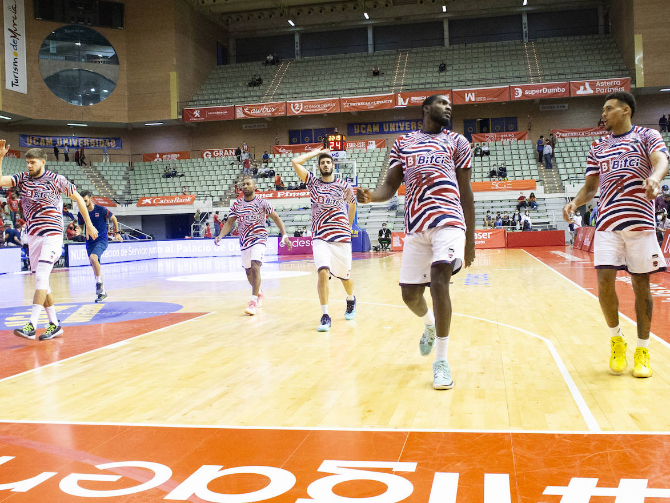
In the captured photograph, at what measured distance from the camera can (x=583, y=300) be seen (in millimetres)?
8451

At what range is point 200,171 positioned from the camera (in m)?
34.8

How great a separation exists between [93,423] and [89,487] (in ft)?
3.25

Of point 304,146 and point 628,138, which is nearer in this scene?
point 628,138

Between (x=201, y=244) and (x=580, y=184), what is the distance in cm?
1782

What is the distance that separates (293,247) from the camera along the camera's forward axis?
25.5m

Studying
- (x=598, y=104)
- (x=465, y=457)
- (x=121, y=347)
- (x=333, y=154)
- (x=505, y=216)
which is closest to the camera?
(x=465, y=457)

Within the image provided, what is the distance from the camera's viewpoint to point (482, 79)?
33563 millimetres

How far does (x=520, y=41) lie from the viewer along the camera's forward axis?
1437 inches

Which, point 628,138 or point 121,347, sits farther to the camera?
point 121,347

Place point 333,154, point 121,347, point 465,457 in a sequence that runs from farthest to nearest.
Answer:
point 333,154 > point 121,347 > point 465,457

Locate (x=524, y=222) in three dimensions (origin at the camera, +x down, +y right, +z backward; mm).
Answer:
(-1230, 8073, -25748)

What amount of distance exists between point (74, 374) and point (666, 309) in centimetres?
662

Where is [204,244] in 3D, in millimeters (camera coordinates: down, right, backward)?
(-281, -5565, -25643)

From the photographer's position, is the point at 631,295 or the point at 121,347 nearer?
the point at 121,347

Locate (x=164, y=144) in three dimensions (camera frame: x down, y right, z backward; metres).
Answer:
(-6.78, -10.87, -38.13)

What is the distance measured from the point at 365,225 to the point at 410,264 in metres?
25.3

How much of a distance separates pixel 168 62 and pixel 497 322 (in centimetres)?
3305

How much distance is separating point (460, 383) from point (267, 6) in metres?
36.3

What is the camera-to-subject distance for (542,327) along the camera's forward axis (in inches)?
254

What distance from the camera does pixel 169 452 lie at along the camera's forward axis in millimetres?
2979

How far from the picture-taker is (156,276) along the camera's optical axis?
15605 mm

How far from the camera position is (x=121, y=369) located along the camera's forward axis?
16.2ft
